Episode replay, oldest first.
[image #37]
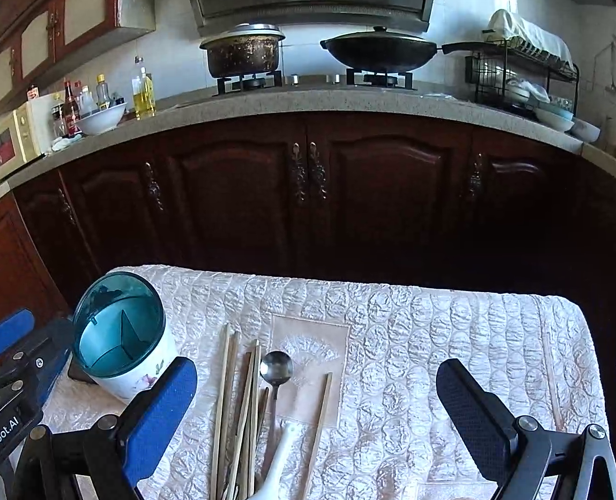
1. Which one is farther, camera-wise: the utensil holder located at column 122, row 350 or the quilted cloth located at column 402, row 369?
quilted cloth
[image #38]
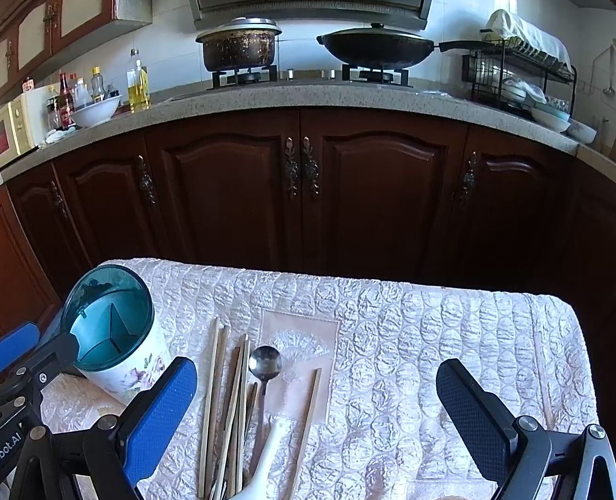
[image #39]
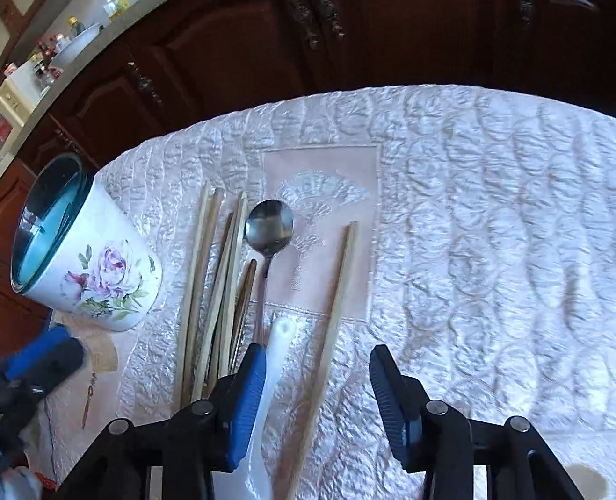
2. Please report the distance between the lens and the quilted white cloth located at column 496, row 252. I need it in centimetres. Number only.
15.6
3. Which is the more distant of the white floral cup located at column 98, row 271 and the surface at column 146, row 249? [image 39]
surface at column 146, row 249
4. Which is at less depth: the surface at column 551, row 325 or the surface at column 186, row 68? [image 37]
surface at column 551, row 325
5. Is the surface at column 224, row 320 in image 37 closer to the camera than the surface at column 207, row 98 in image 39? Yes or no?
Yes
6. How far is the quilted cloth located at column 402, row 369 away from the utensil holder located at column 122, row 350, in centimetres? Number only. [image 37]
33.5
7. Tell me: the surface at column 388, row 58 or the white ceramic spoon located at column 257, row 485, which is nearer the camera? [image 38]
white ceramic spoon located at column 257, row 485
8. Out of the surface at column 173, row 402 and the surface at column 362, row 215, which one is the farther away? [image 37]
surface at column 362, row 215
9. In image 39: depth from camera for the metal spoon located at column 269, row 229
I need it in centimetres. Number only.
20.8
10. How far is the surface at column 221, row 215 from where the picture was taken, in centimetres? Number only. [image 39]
25.0
